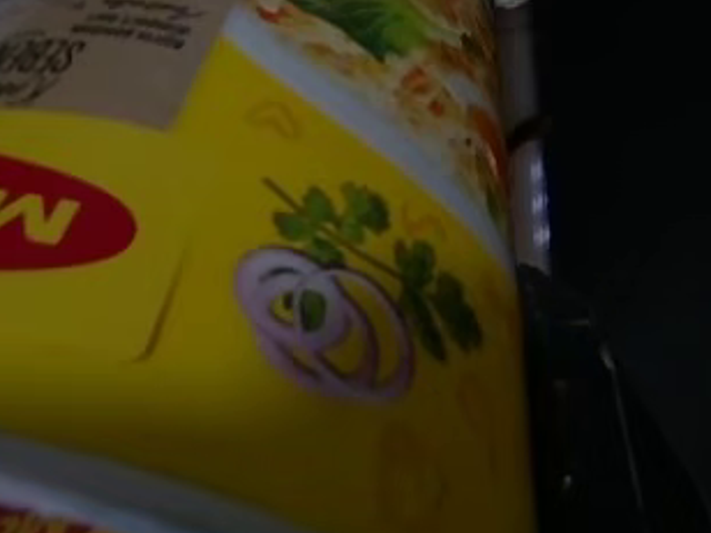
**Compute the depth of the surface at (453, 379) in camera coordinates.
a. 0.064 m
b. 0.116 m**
a

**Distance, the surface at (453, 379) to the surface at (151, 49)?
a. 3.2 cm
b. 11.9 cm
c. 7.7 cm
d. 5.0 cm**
a

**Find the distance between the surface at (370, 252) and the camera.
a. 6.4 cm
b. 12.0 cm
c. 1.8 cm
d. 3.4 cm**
a

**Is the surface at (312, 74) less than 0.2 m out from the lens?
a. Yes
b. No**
a

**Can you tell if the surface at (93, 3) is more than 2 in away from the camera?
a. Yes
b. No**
a

